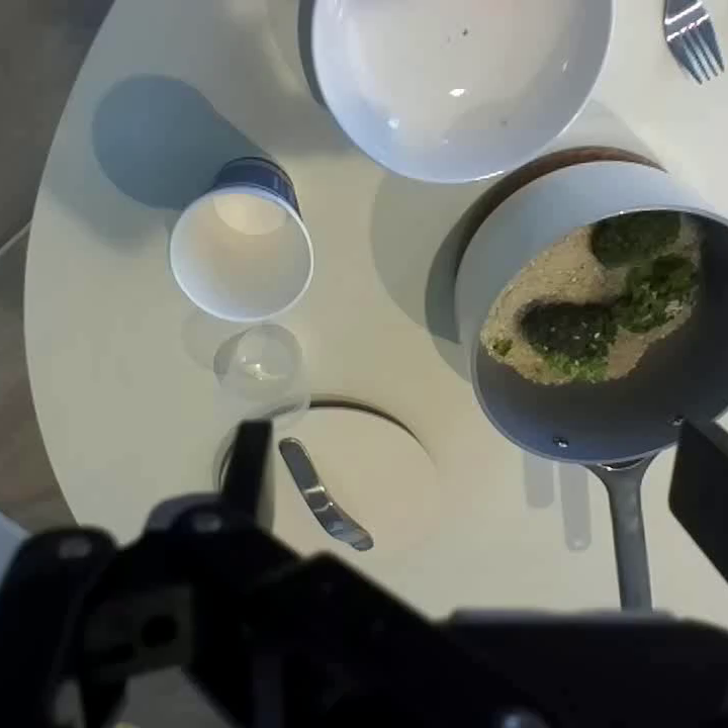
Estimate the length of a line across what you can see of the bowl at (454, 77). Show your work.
Physical size: about 16.8 cm
Edges: (321, 91), (590, 91)
Size in pixels = 590 - 321 = 269 px
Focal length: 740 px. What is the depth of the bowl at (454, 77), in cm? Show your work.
Depth = focal length * physical size / size in pixels = 740 * 16.8 / 269 = 46.2 cm
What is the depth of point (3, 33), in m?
1.15
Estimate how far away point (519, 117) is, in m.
0.49
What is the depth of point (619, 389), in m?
0.57
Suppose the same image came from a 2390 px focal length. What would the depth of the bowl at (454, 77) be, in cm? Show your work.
Depth = focal length * physical size / size in pixels = 2390 * 16.8 / 269 = 149.3 cm
